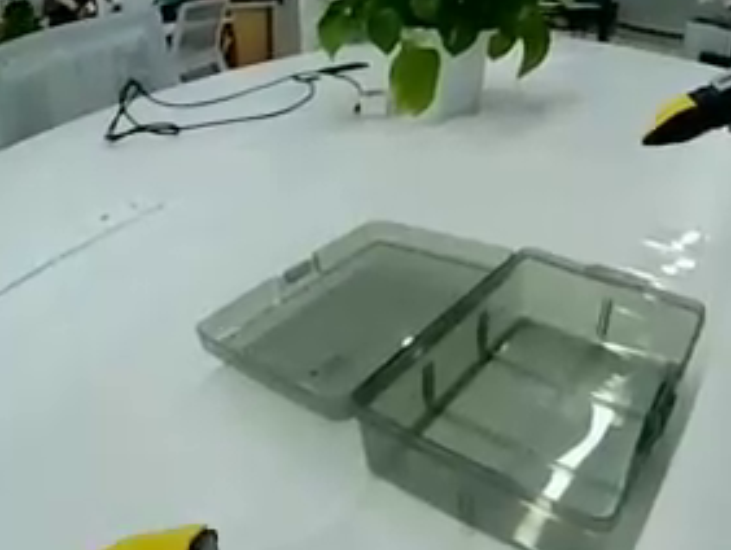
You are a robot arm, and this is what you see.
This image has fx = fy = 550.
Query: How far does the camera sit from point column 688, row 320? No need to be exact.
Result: Relative to the camera, point column 688, row 320 sits at a depth of 25 cm.
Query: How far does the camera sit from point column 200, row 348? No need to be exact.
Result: Relative to the camera, point column 200, row 348 sits at a depth of 33 cm.
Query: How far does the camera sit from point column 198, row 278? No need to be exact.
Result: Relative to the camera, point column 198, row 278 sits at a depth of 40 cm.
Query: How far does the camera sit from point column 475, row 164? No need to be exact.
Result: Relative to the camera, point column 475, row 164 sits at a depth of 57 cm.
